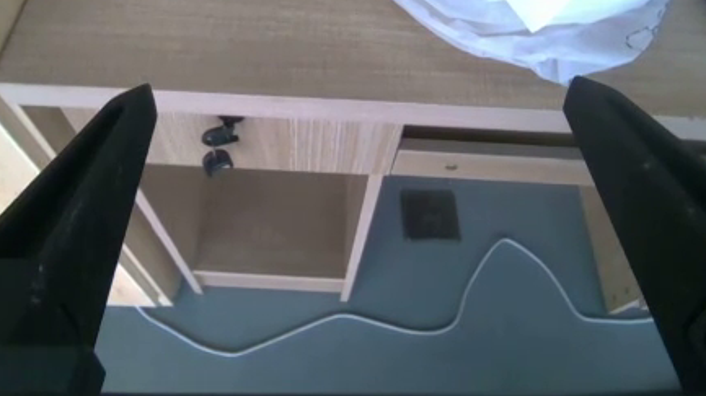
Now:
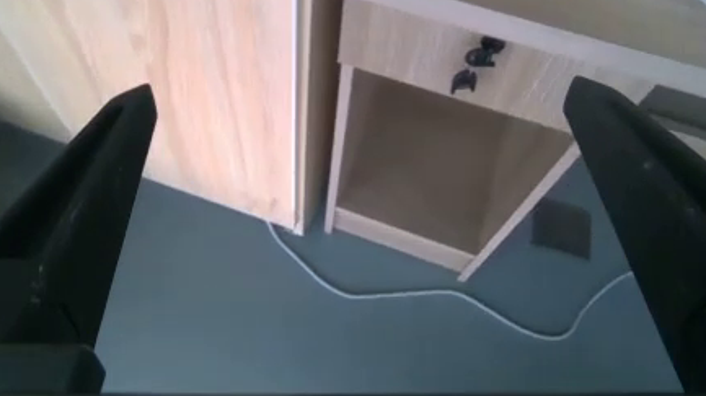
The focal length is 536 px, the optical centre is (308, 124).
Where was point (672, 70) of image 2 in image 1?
[408, 111]
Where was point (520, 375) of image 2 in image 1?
[420, 379]
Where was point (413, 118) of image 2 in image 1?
hidden
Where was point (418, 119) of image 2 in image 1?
hidden
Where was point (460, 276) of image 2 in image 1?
[342, 296]
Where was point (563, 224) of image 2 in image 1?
[426, 211]
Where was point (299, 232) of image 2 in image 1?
[167, 303]
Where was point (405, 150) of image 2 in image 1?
[254, 187]
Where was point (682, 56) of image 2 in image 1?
[408, 93]
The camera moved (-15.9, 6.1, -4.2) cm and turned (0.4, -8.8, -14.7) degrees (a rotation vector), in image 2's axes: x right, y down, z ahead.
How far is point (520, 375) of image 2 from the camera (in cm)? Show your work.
Match in image 1: (420, 379)
Lens distortion: small
Corrected for the turn = (420, 379) rotated by (-0.4, 8.8, 14.7) degrees = (436, 424)
Parallax in x = 436 - 520 = -84 px
Pixels from centre = 436 - 308 = 128 px
Depth = (focal length × move right - pixels from centre × move ahead) / parallax = (536 × (-15.9) - 128 × (-4.2)) / (-84) = (-8522.4 - (-537.6)) / (-84) = -7984.8 / (-84) = 95.1 cm
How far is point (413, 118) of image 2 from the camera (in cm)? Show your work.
Match in image 1: hidden, so can't triangulate
Estimated depth ≈ 105.8 cm
